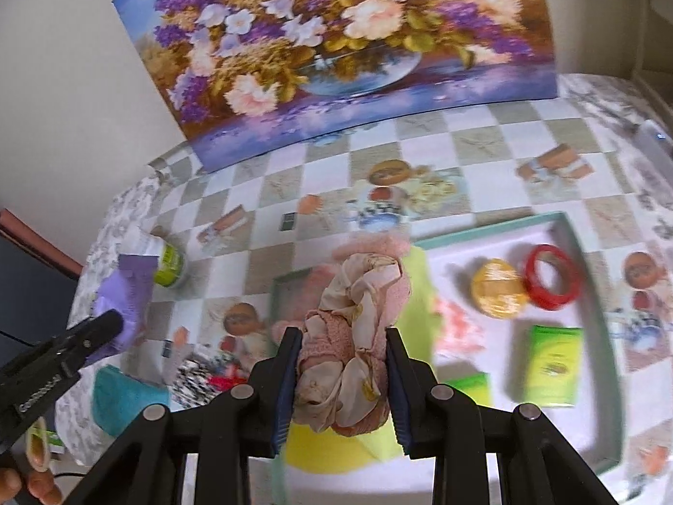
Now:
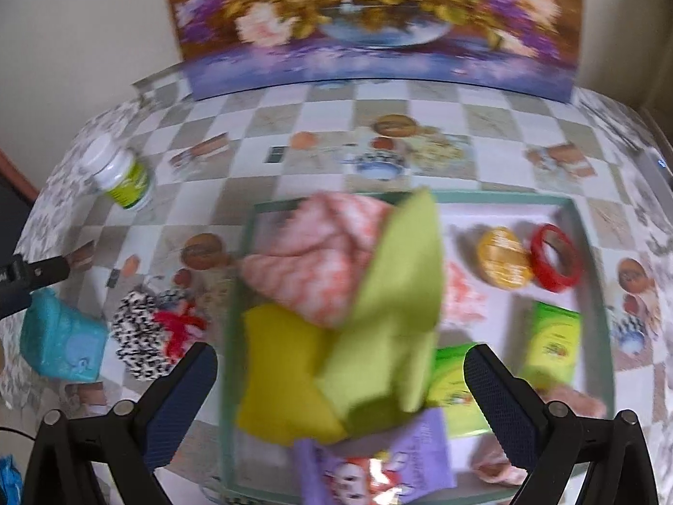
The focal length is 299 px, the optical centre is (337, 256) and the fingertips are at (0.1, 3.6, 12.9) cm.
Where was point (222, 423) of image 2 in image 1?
[275, 461]
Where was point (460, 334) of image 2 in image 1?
[465, 365]
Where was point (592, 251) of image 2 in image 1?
[588, 261]
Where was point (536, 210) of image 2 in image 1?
[530, 231]
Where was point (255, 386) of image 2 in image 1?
[298, 429]
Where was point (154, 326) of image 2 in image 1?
[209, 389]
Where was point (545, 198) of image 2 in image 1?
[537, 218]
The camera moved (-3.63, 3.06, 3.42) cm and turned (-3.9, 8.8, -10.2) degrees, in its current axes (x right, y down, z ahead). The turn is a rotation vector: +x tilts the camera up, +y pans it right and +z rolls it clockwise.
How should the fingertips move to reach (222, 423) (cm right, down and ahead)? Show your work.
Same point in image 1: (275, 461)
Lens distortion: too large to triangulate
Estimated depth: about 18.7 cm
Right of the camera: about -8.6 cm
Down from the camera: about 12.5 cm
Offset = (right, down, depth) - fingertips = (-8.6, 12.5, 18.7) - (0.1, 3.6, 12.9) = (-8.7, 8.9, 5.8) cm
Between the fingers? no
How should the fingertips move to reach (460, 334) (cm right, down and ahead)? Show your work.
Same point in image 1: (465, 365)
Lens distortion: large, but it has little effect on this depth
With the camera's turn undone = (465, 365) rotated by (3.9, -8.8, 10.2) degrees = (394, 354)
Shift in x = 394 - 460 = -66 px
Pixels from centre = 394 - 337 = 57 px
Depth = (focal length * move right - pixels from centre * move ahead) / shift = (299 * (-3.63) - 57 * 3.42) / (-66) = (-1085.37 - 194.94) / (-66) = -1280.31 / (-66) = 19.4 cm
Right of the camera: about 8.7 cm
Down from the camera: about 5.5 cm
Offset = (right, down, depth) - fingertips = (8.7, 5.5, 19.4) - (0.1, 3.6, 12.9) = (8.6, 1.9, 6.5) cm
Between the fingers? no
